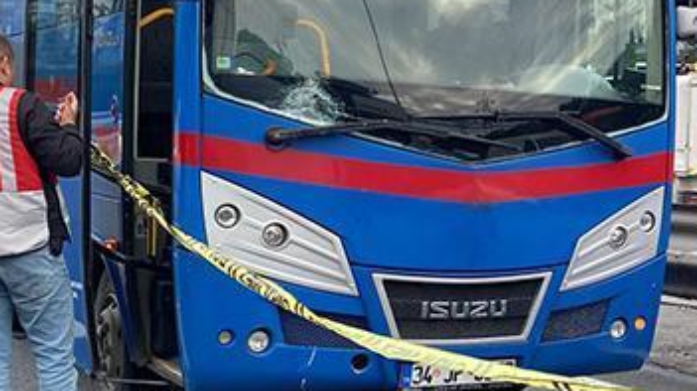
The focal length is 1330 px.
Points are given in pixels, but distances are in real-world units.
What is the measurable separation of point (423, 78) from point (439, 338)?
3.64ft

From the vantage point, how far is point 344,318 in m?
5.57

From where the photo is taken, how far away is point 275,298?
5.47 metres

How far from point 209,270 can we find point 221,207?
0.27 meters

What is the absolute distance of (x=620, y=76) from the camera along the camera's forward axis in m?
6.03

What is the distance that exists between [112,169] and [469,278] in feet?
5.85

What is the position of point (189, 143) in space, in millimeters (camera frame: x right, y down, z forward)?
(-635, -210, 5431)

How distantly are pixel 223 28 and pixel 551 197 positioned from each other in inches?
61.9

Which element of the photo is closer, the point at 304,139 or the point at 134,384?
the point at 304,139

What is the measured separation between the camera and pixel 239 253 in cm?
545

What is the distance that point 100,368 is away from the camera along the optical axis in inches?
269

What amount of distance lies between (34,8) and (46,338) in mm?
2550

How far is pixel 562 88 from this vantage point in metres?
5.86

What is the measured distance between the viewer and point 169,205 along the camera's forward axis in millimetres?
5632

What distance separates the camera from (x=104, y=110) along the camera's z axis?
6.38 meters

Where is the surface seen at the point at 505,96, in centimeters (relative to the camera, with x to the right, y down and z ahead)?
(68, -43, 575)

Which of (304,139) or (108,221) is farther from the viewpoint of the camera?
(108,221)

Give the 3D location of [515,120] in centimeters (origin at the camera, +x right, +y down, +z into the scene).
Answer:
(72, -33, 572)

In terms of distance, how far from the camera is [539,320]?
18.9 ft

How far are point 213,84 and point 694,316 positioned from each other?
5.90 metres
